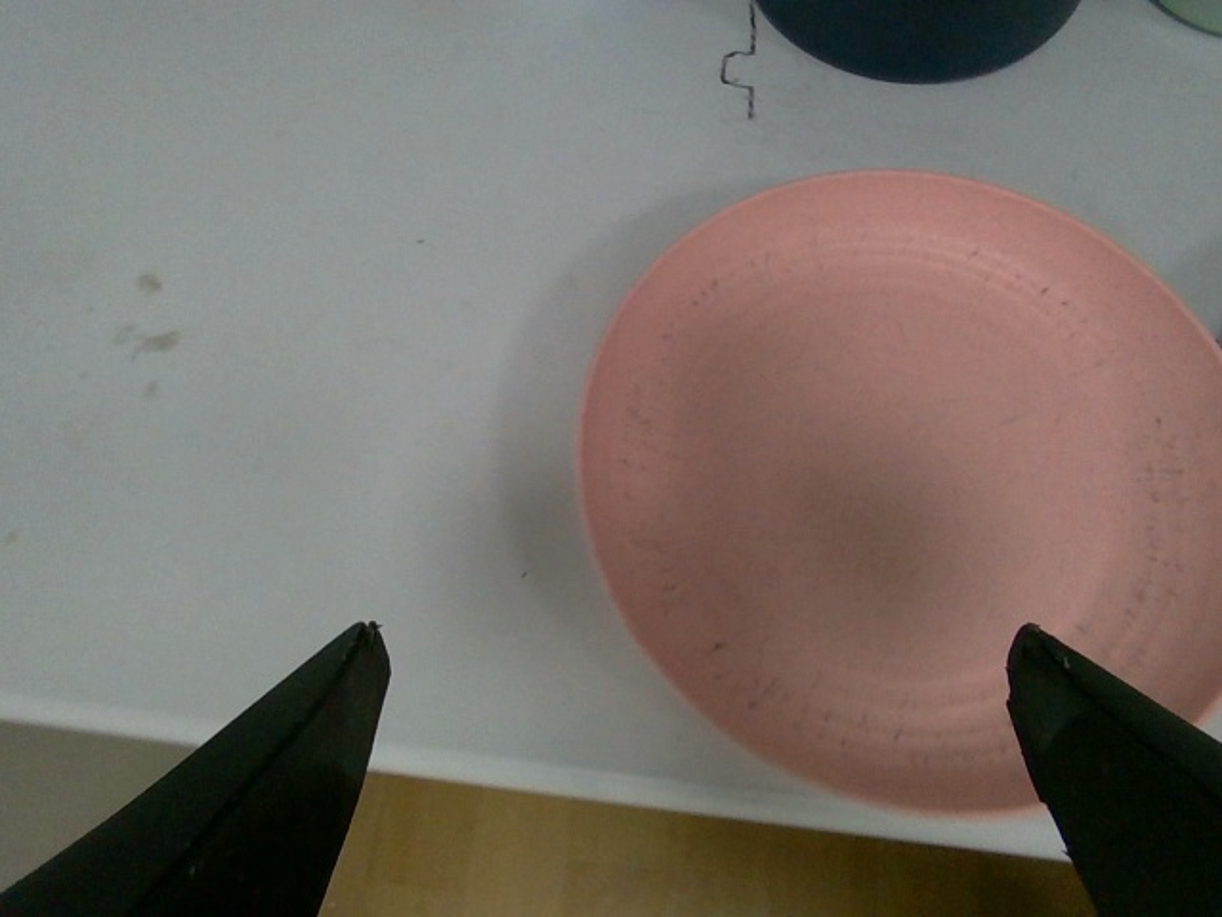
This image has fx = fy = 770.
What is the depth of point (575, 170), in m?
0.33
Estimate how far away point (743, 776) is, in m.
0.24
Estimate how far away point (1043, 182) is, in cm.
32.3
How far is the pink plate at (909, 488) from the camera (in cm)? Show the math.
Real span ~ 22.1 cm
Opposite edges: (900, 172), (900, 807)
Apparent span = 807 - 172 = 635 px
Depth = focal length * real span / apparent span = 770 * 22.1 / 635 = 26.8 cm
